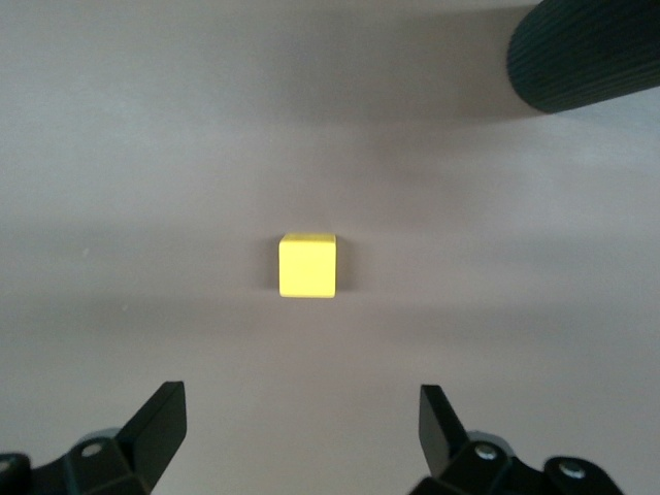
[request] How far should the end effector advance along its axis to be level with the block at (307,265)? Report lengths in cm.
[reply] 18.9
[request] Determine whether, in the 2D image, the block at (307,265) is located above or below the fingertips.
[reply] Above
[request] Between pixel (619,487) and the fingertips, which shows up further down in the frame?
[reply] Pixel (619,487)
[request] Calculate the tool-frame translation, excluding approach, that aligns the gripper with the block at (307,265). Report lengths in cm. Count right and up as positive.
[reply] -0.9, 2.4
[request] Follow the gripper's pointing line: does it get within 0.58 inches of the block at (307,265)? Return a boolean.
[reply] False
